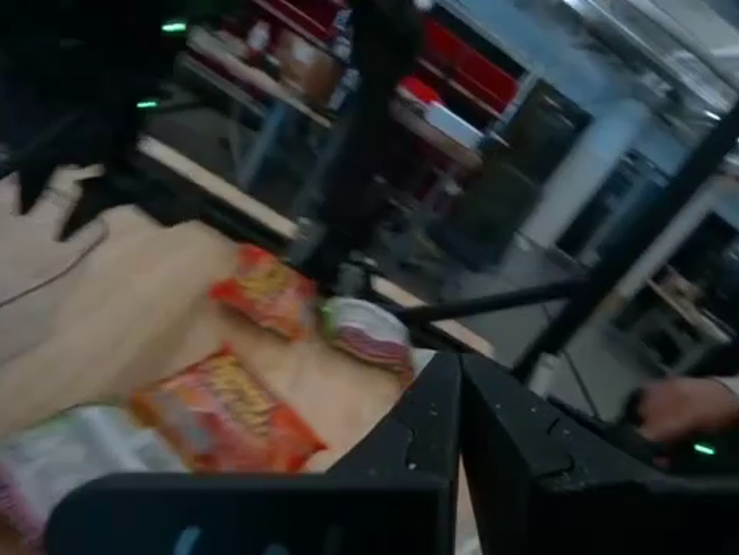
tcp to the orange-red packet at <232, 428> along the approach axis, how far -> about 25.3 centimetres
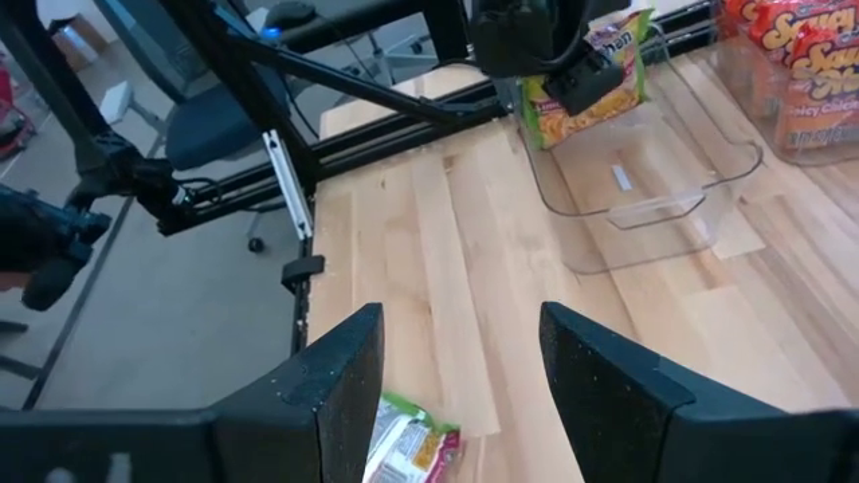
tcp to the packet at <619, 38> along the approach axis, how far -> about 35.4 centimetres
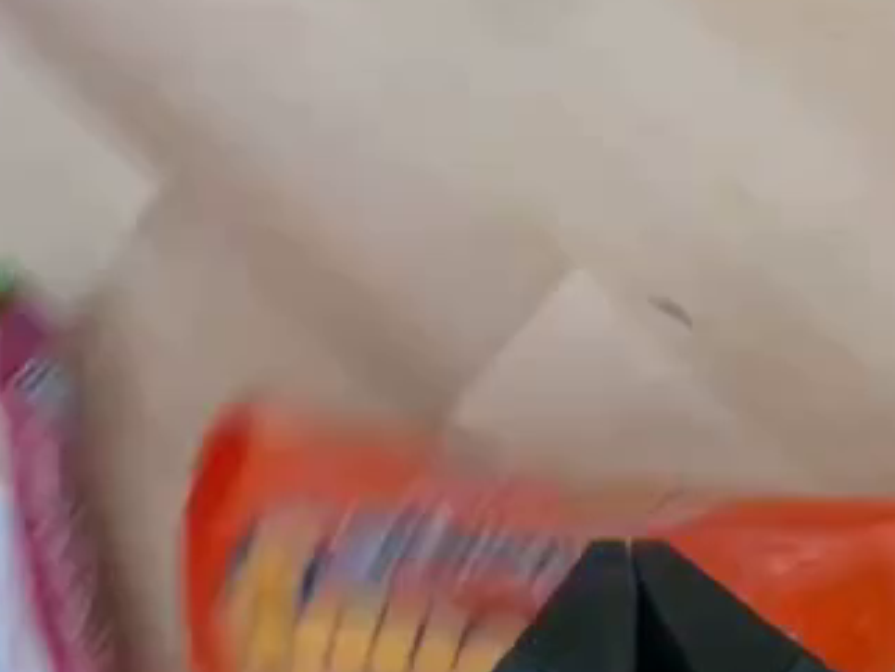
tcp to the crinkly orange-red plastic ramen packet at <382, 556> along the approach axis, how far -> about 6.4 centimetres
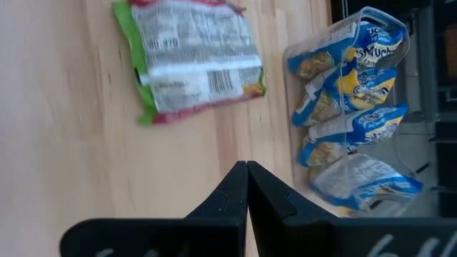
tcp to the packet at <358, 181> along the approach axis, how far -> about 16.5 centimetres
